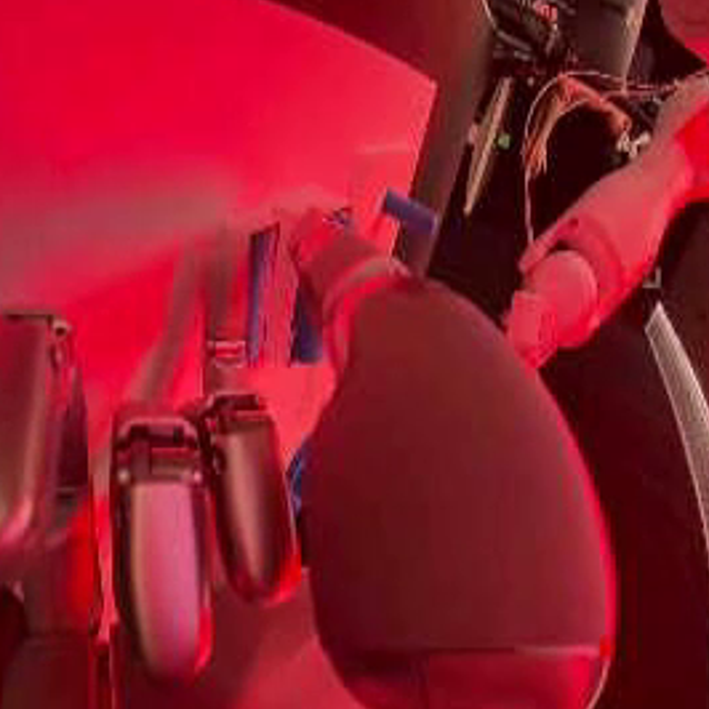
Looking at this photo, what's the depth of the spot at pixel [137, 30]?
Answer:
6.3 cm
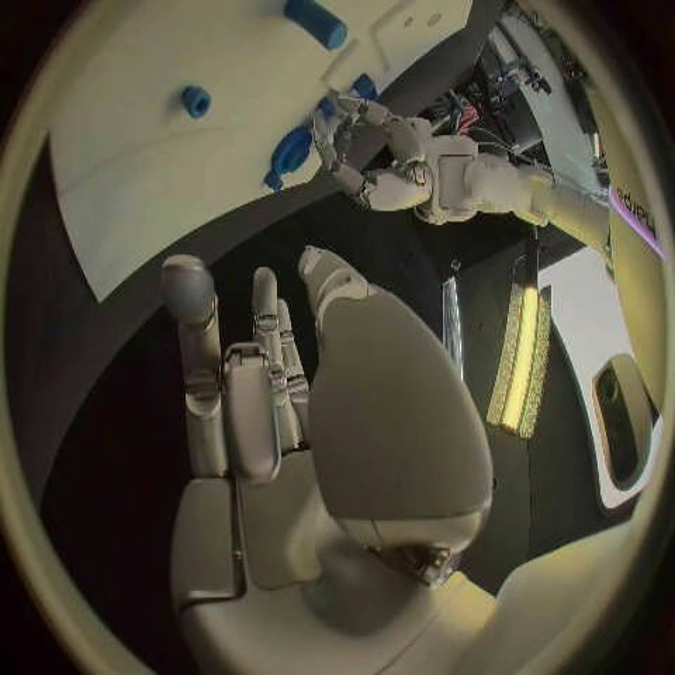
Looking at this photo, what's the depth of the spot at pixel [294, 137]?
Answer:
17.0 cm
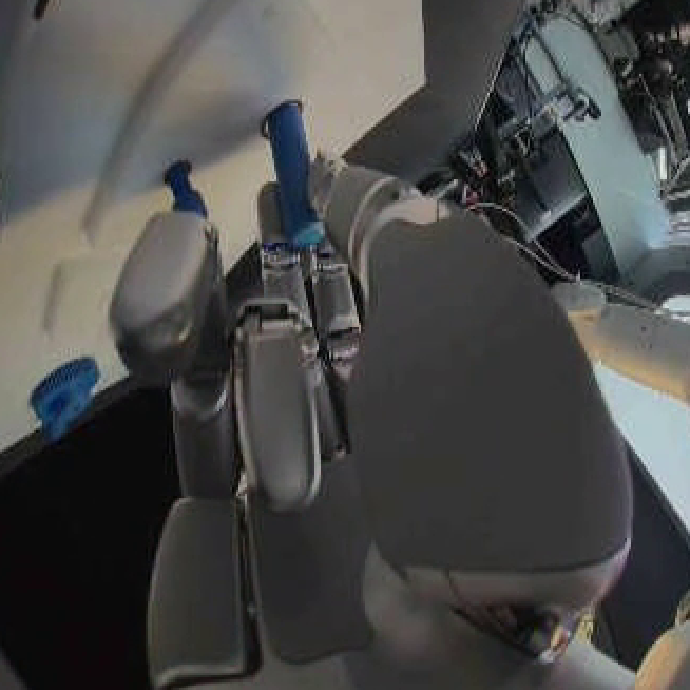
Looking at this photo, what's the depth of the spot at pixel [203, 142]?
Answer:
9.2 cm
